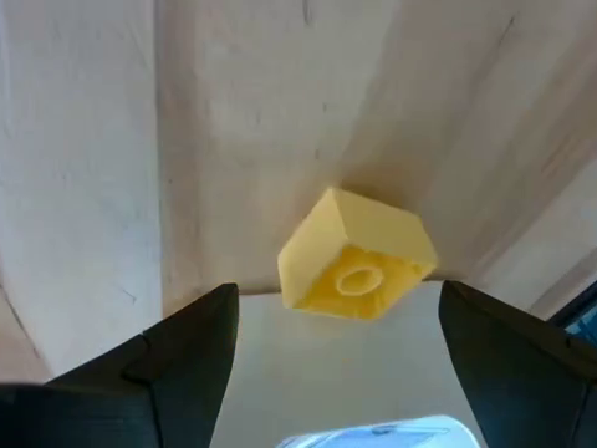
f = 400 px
Q: Verify: width of the yellow brick at <356, 256> > 4 inches?
A: No
Q: Work out how far the yellow brick at <356, 256> is from the camera's viewpoint. I need it in inches.
A: 4.0 inches, roughly.
